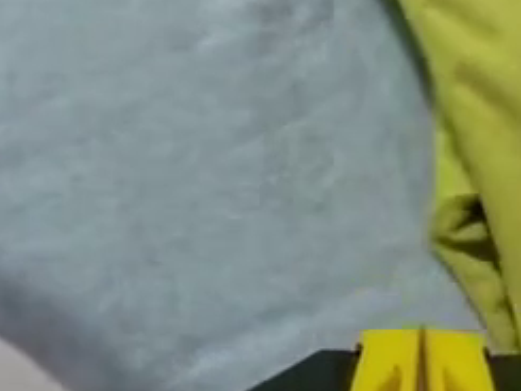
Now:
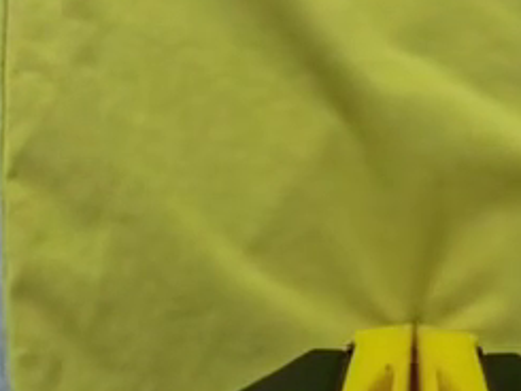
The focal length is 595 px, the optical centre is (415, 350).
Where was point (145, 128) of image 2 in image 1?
[495, 4]
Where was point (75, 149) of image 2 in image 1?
[470, 6]
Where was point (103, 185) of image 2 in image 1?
[495, 30]
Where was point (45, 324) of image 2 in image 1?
[488, 110]
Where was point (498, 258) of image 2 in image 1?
out of view
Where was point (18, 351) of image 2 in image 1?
[470, 129]
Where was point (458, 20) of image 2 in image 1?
out of view
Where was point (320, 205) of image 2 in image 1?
out of view
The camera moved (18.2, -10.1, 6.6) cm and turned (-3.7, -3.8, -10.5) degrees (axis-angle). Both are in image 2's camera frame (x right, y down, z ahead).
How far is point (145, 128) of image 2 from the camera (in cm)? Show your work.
In image 1: (495, 4)
Lens distortion: too large to triangulate
Estimated depth ≈ 18.5 cm
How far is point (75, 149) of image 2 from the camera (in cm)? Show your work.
In image 1: (470, 6)
Lens distortion: too large to triangulate
Estimated depth ≈ 16.9 cm
